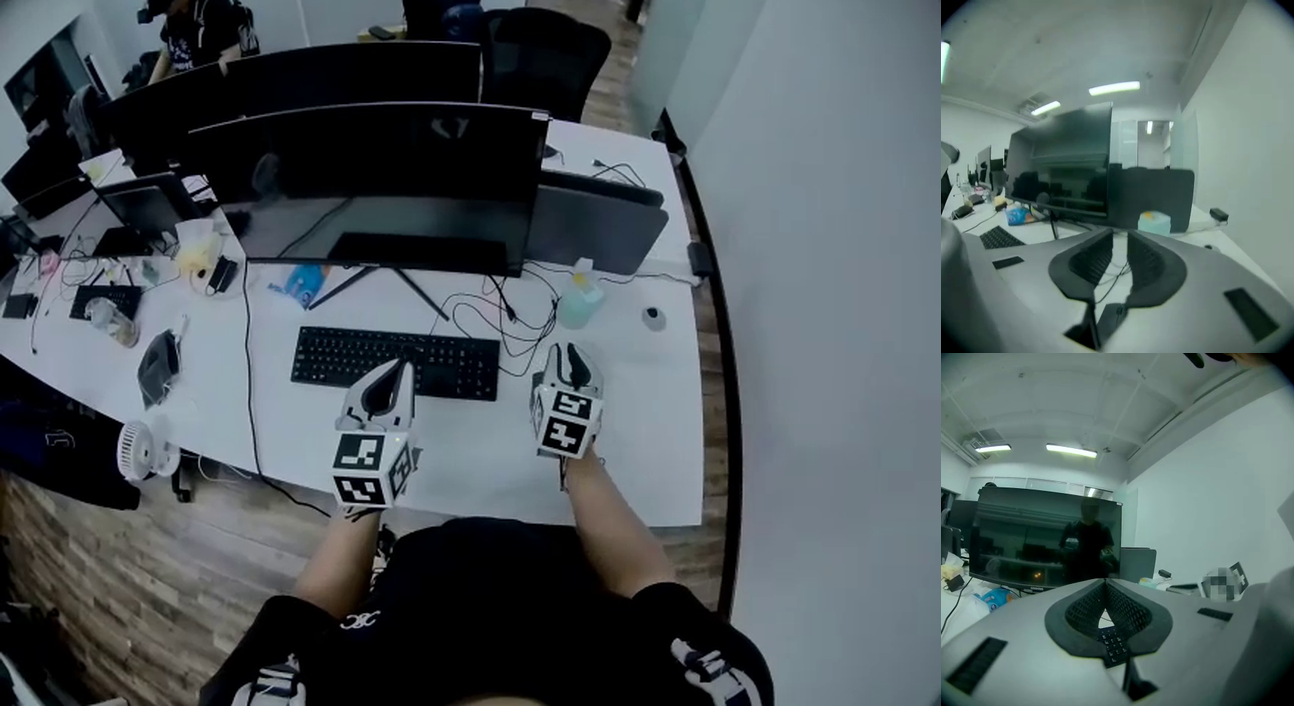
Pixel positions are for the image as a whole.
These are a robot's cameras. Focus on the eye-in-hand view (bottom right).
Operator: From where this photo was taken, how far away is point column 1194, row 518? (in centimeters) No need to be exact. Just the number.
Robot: 144
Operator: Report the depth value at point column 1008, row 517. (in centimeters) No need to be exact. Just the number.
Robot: 28
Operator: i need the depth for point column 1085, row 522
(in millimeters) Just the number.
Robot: 419
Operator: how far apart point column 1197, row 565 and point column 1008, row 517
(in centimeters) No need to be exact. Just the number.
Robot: 200
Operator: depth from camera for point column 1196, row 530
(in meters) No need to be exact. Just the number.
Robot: 1.40
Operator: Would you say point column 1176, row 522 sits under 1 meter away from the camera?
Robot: Nope.
